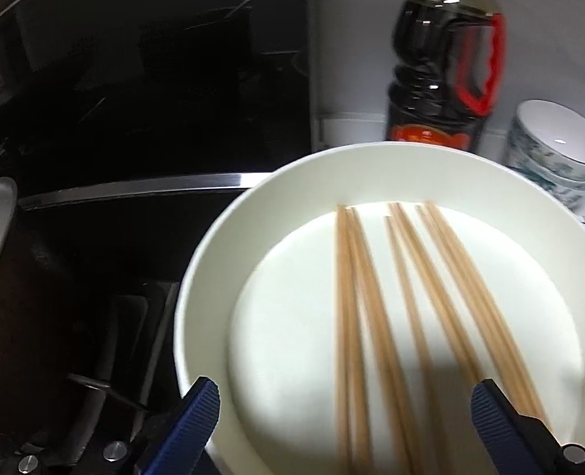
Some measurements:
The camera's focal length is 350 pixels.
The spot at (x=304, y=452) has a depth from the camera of 17 centimeters.
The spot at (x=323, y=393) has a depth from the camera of 19 centimeters.
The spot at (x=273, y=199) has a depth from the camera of 25 centimeters.
